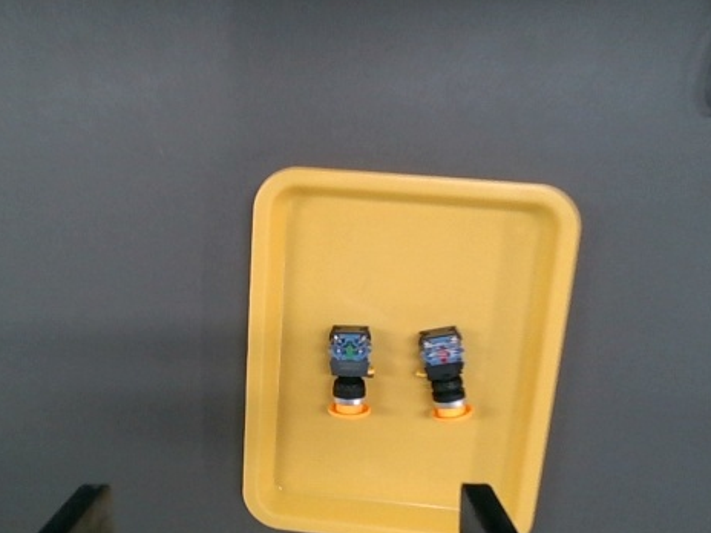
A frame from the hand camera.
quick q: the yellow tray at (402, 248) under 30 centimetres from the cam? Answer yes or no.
No.

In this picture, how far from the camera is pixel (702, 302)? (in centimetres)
~52.3 centimetres.

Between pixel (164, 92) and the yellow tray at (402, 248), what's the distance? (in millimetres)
~247 millimetres.

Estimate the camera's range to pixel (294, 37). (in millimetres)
~499 millimetres.

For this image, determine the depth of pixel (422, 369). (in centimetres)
~54.1 centimetres.

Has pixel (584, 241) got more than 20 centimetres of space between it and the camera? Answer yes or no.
Yes.

